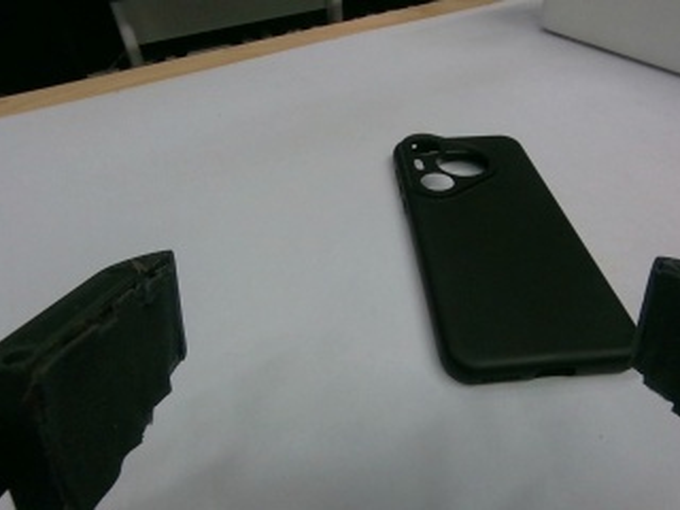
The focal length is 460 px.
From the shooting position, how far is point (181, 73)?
1.450 ft

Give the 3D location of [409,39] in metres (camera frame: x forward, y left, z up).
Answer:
(0.436, -0.066, 0.206)

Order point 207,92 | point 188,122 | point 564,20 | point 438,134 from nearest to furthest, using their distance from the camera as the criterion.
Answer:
point 438,134 → point 188,122 → point 207,92 → point 564,20

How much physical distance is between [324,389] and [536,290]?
9.5 centimetres

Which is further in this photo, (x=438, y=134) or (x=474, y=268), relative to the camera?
(x=438, y=134)

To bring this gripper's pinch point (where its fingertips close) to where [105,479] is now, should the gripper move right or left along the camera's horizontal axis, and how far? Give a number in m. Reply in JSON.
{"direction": "left", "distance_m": 0.050}

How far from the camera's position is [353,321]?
0.192 meters

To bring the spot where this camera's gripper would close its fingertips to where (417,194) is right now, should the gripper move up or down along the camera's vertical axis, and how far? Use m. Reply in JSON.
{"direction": "up", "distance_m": 0.039}

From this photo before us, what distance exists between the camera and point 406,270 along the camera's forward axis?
0.211 meters

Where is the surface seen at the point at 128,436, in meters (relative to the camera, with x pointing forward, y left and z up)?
(0.075, 0.033, -0.029)

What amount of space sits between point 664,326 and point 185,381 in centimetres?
15.4

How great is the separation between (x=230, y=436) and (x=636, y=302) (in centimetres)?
17.3

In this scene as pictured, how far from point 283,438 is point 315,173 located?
16.1 cm

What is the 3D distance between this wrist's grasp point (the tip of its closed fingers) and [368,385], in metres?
0.070

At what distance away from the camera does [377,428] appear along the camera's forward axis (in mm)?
157

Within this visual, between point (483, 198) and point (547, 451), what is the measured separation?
126 mm

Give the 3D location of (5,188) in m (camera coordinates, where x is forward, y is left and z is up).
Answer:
(0.277, 0.194, 0.039)

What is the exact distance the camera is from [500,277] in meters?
0.192

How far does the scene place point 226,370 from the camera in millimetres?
178

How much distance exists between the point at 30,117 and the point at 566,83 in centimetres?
40.1

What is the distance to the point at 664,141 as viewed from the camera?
0.285 m

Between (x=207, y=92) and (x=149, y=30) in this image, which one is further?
(x=149, y=30)

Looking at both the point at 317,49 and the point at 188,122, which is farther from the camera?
the point at 317,49

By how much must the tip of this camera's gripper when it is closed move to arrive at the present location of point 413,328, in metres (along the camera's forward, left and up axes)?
(0.075, -0.014, -0.022)

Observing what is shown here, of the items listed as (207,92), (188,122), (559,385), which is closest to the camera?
(559,385)

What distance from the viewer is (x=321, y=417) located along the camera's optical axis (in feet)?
0.529

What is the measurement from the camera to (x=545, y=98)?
33.4 centimetres
